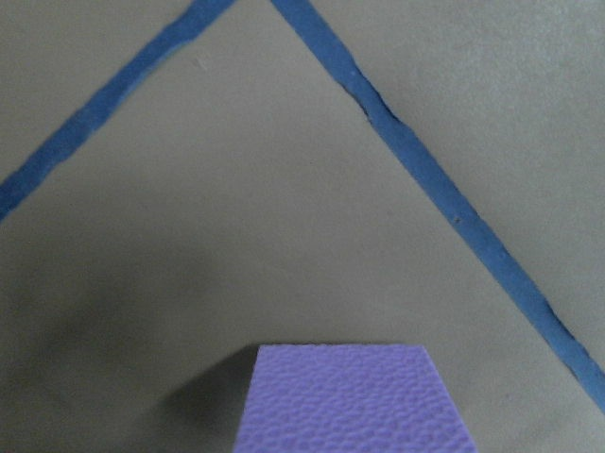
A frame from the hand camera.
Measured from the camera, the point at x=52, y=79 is 0.147 metres away.
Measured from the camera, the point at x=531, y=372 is 0.163 metres away.
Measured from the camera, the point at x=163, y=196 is 0.154 metres away.
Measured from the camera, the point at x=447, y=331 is 0.160 metres away.
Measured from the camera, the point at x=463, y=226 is 0.153 metres away.
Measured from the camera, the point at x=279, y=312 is 0.160 metres away.
